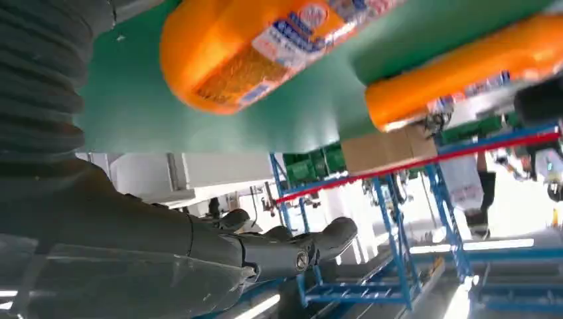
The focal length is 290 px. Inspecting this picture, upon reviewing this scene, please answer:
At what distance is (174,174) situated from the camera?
1244mm

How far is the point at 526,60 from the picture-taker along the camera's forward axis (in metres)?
0.34

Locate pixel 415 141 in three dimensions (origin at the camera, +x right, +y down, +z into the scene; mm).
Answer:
(379, -56, 815)

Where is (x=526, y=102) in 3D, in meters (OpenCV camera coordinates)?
(0.650, -0.158, 0.757)

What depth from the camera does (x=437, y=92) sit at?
0.39 metres

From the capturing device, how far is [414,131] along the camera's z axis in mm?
824

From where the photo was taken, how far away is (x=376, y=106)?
43.3 centimetres

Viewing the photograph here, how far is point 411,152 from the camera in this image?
2.619 feet

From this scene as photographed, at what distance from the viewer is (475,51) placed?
0.36 meters

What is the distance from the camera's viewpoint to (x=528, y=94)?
0.75 meters

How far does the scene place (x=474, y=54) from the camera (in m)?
0.36

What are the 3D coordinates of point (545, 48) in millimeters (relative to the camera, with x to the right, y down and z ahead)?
(299, -128, 324)
